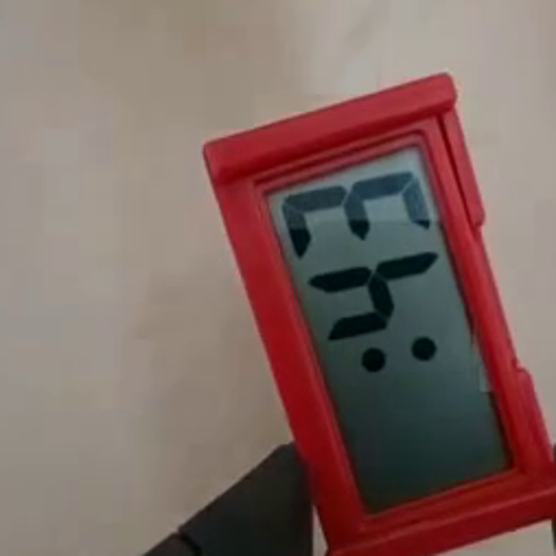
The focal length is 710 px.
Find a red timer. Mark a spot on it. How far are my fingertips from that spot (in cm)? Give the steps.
Where the fingertips would meet: at (431, 470), depth ≈ 10.9 cm
Red timer: at (346, 180), depth ≈ 9.6 cm
Forward = object depth − fingertip depth = 9.6 − 10.9 = -1.3 cm
Right of the fingertips ≈ -1.3 cm
Down from the fingertips ≈ -4.1 cm
Straight-line distance = √(forward² + right² + down²) = √((-1.3)² + (-1.3)² + (-4.1)²) = 4.5 cm
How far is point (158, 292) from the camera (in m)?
0.143
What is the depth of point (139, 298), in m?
0.142
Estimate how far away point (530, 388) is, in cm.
10.0
